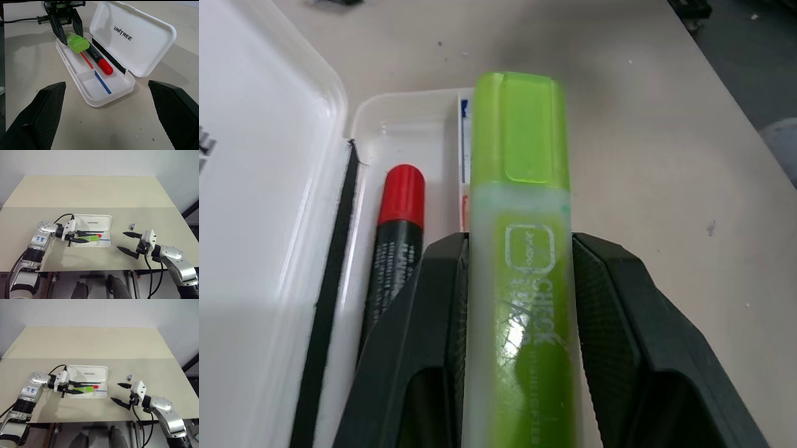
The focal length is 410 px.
Going straight from the light-green highlighter at <520, 261> to the spot at <625, 205> covers 11.2 centimeters.
Along the camera's viewing axis, the spot at <232, 248> is 13.0 centimeters out.
The z-distance from the camera to the light-green highlighter at <520, 261> is 8.7 centimeters.
As for the spot at <218, 153> and the spot at <336, 168>, the farther away is the spot at <336, 168>.
Measured in 3D, the distance from the spot at <218, 153> to the spot at <336, 168> is 5.3 centimeters.
Of the spot at <223, 217> and the spot at <625, 205>, the one farther from the camera is the spot at <625, 205>.
A straight line from the spot at <539, 78> to the spot at <223, 217> would be 11.1 centimeters long.
From the lens, the spot at <207, 146> is about 13.3 centimeters away.
